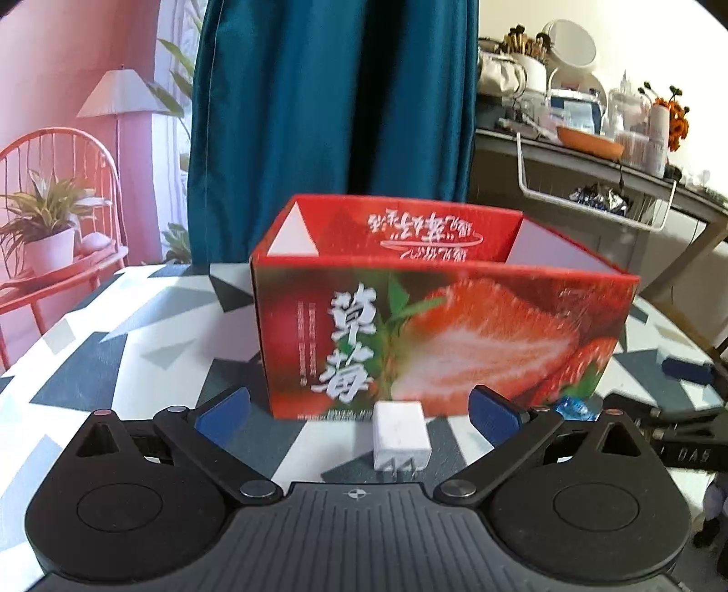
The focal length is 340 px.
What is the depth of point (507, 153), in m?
0.58
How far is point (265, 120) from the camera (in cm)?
41.4
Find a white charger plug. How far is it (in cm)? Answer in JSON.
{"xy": [401, 435], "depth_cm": 21.4}
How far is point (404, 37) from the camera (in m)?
0.39
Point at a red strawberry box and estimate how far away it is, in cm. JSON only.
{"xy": [437, 337], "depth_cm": 22.0}
